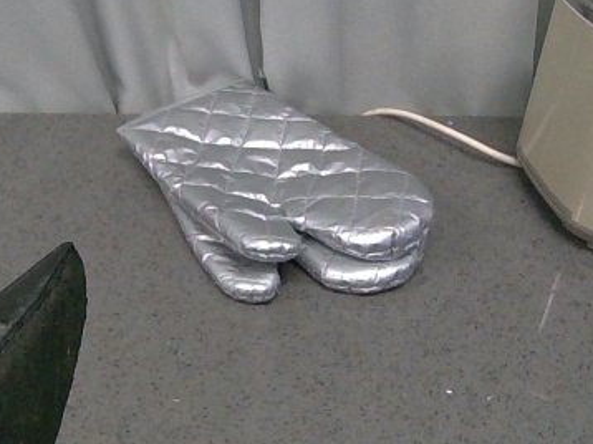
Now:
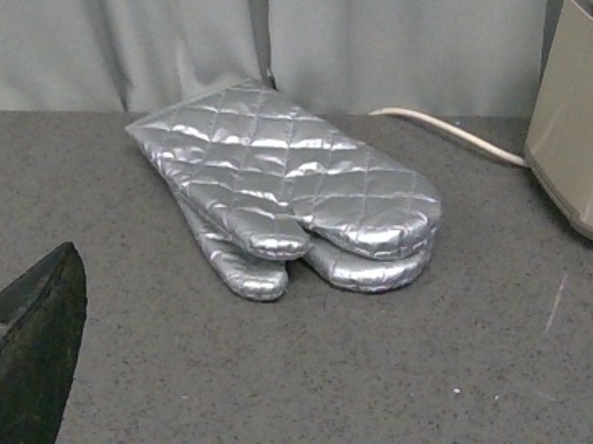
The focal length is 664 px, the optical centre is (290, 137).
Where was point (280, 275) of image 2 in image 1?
[272, 277]
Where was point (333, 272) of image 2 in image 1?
[325, 273]
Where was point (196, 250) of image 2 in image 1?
[187, 252]
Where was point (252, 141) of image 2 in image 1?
[244, 142]
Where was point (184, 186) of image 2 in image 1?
[176, 188]
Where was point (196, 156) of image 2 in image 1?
[188, 157]
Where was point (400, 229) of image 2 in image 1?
[392, 230]
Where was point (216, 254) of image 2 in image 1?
[207, 256]
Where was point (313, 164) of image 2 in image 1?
[306, 165]
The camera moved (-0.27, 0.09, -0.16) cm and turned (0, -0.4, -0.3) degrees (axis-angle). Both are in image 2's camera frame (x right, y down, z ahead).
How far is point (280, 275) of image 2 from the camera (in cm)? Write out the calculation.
In image 1: (272, 277)
Lens distortion: small
Corrected for the turn = (272, 277) rotated by (0, 0.4, 0.3) degrees = (276, 277)
Shift in x = 276 - 280 = -4 px, too small to triangulate
Depth: about 46.1 cm
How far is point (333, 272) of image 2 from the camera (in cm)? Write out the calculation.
In image 1: (325, 273)
Lens distortion: small
Corrected for the turn = (325, 273) rotated by (0, 0.4, 0.3) degrees = (329, 273)
Shift in x = 329 - 333 = -4 px, too small to triangulate
Depth: about 47.0 cm
